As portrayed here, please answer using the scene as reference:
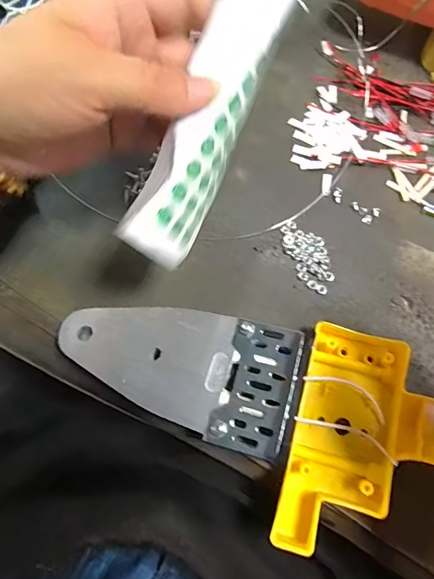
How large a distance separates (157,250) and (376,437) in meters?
0.177

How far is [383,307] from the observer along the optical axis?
280mm

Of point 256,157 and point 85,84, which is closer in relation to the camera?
point 85,84

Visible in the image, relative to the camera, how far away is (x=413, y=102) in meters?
0.335

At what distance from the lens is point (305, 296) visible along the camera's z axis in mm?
292

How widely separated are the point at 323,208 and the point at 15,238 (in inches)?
9.46

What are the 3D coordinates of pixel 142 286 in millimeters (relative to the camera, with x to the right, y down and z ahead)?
(-54, -3, 306)

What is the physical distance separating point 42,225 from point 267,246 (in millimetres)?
177

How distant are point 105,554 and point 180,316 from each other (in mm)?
128

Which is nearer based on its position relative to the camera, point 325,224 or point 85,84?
point 85,84

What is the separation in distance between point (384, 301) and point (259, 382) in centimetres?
11.2

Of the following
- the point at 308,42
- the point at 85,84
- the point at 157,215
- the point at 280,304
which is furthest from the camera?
the point at 308,42

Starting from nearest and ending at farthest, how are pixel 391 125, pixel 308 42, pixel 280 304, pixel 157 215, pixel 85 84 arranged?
pixel 85 84 < pixel 157 215 < pixel 280 304 < pixel 391 125 < pixel 308 42

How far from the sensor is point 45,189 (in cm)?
33.3

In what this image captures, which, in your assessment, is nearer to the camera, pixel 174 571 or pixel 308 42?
pixel 174 571

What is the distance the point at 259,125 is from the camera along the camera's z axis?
0.342 m

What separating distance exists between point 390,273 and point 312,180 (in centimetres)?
10.0

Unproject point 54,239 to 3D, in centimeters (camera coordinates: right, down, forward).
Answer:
(-12.3, -4.0, 32.3)

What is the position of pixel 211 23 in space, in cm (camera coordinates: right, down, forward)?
(-0.3, -12.9, 18.7)

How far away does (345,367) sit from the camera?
261 millimetres

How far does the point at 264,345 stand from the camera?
256 mm

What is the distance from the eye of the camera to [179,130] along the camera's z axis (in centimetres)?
18.7

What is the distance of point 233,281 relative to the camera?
0.301m
